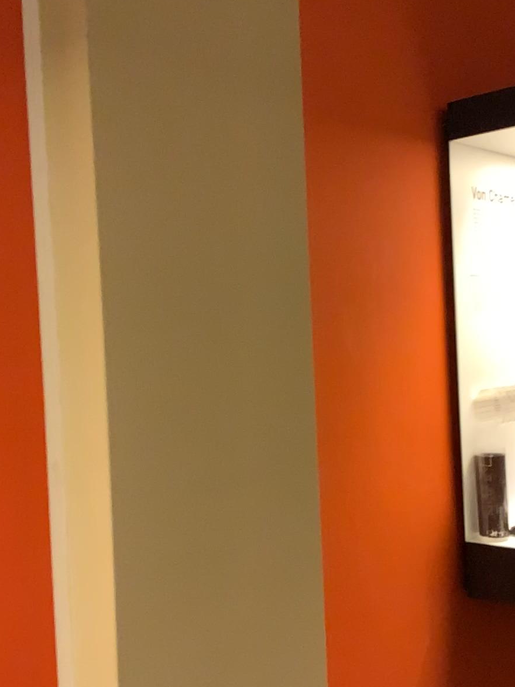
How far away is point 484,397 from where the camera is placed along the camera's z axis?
2595 mm

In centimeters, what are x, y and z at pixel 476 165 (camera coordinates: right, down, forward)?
(61, -49, 258)

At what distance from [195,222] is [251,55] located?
0.38 m

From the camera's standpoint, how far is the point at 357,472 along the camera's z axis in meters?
2.20

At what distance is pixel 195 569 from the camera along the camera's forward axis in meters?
1.69

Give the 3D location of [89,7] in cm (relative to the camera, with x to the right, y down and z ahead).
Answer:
(-28, -56, 159)

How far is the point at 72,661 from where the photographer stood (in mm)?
1629

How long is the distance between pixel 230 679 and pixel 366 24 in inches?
60.6

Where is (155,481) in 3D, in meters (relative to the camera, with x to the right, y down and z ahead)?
(-0.17, 0.24, 1.62)

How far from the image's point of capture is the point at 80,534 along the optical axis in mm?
1602

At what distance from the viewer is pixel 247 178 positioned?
71.7 inches

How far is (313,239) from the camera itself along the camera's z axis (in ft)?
6.96

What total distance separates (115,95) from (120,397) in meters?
0.51

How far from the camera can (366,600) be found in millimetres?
2198

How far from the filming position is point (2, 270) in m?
1.57
